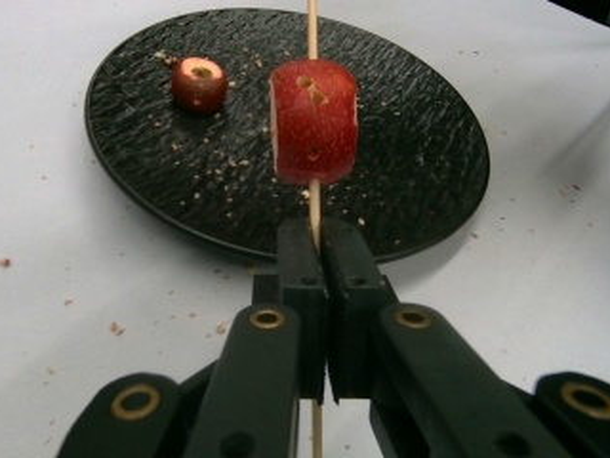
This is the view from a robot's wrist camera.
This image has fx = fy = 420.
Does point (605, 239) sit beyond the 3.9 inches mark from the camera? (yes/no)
yes
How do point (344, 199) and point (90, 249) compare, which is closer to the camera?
point (90, 249)
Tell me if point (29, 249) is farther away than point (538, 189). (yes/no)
no
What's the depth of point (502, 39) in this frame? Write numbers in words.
fifteen inches
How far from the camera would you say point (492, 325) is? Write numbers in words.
seven inches
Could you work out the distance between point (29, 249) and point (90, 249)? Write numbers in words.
one inch
